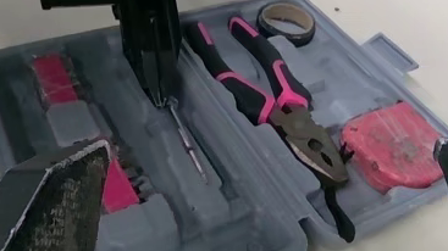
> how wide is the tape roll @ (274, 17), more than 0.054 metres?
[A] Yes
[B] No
[B] No
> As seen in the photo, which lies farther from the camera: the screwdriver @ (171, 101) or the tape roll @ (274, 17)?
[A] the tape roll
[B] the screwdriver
[A] the tape roll
